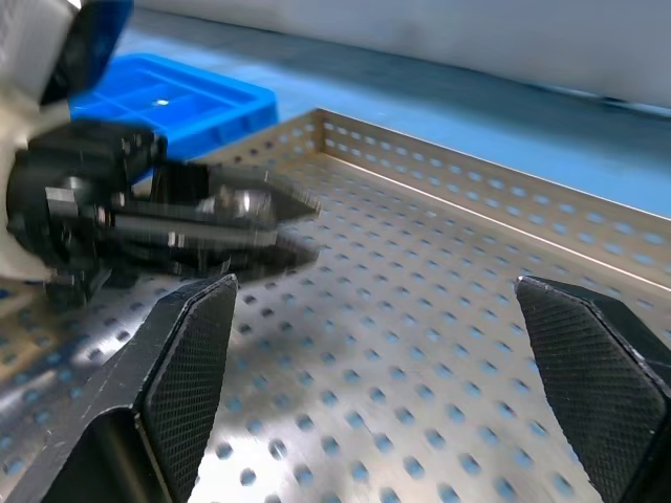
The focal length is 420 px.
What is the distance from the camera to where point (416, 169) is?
0.980 ft

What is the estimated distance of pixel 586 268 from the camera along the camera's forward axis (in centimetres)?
23.1

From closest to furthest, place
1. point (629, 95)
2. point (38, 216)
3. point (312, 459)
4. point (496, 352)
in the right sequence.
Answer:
point (38, 216) < point (312, 459) < point (496, 352) < point (629, 95)

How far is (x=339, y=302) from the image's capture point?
0.223 metres

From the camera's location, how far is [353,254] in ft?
0.831

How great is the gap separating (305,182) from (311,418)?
19.6 centimetres

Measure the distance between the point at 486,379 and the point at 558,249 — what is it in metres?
0.109

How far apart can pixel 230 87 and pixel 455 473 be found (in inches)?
12.36

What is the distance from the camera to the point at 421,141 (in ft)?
0.938

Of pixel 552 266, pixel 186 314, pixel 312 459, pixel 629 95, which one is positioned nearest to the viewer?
pixel 186 314

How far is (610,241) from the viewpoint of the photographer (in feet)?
0.751

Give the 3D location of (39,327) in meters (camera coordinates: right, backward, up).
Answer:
(-0.154, -0.216, -0.040)

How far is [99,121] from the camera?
16.4cm

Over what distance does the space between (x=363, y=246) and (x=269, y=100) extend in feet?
0.456

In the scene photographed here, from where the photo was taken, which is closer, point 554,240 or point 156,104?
point 554,240

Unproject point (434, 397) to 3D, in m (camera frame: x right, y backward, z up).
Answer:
(0.045, -0.177, -0.063)

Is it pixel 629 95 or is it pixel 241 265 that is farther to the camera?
pixel 629 95

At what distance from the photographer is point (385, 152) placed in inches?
12.32

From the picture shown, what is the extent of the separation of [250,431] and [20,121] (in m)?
0.141

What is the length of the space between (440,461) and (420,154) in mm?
203

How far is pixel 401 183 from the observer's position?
1.025 feet

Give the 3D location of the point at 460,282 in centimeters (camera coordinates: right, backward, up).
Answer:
(7.3, -22.9, -1.7)
